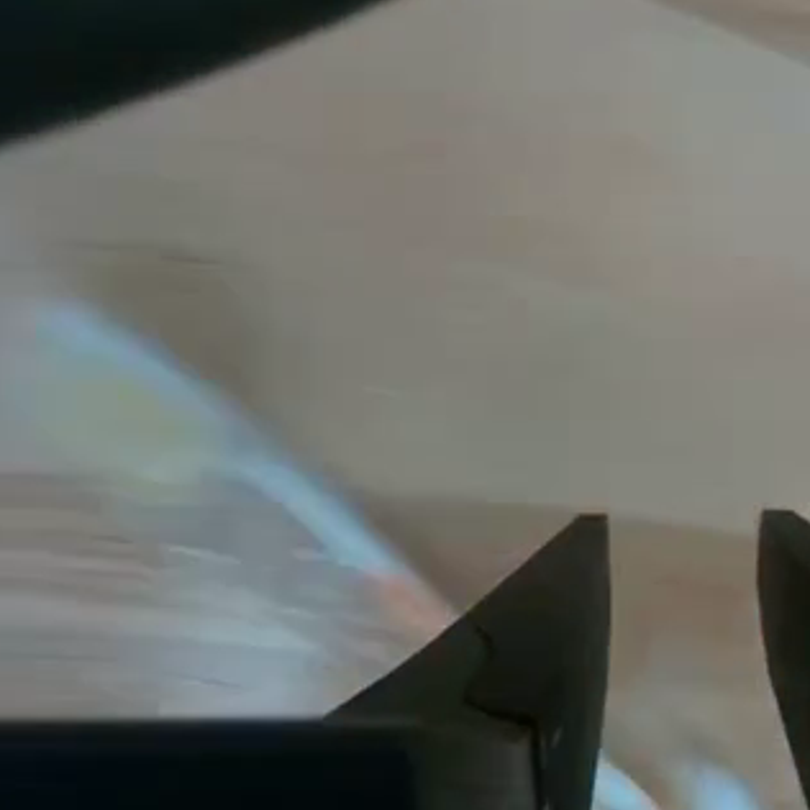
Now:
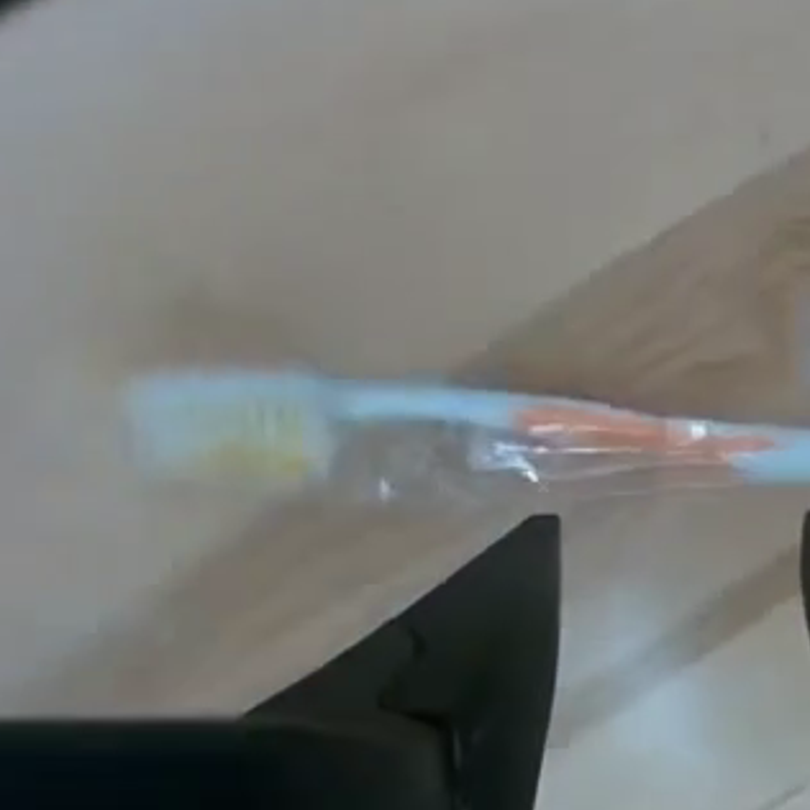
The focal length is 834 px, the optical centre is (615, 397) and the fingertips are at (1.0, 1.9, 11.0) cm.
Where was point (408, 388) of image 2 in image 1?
[307, 482]
